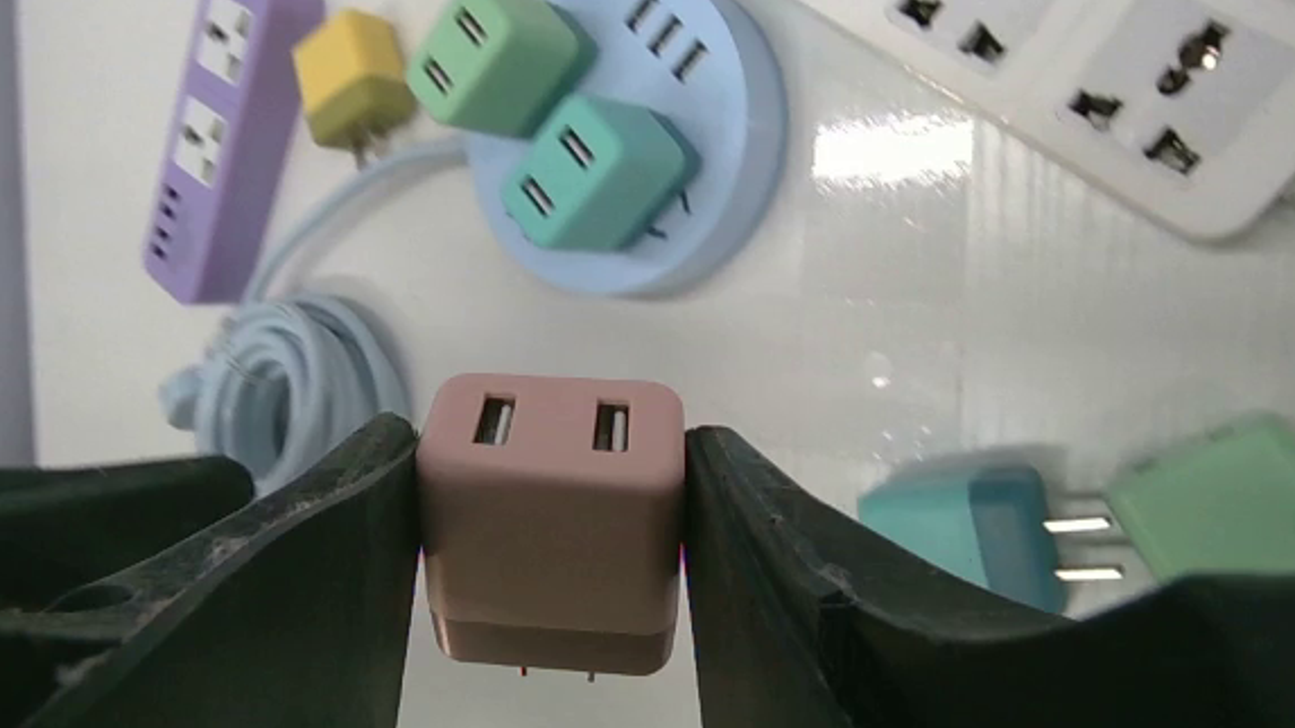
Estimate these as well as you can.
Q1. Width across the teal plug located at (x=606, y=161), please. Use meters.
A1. My estimate is 0.050 meters.

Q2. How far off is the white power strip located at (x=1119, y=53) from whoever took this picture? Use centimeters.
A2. Roughly 20.0 centimeters.

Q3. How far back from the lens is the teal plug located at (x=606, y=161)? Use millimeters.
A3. About 230 millimeters.

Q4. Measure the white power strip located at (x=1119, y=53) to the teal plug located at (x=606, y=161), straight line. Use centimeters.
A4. 12.1 centimeters or so.

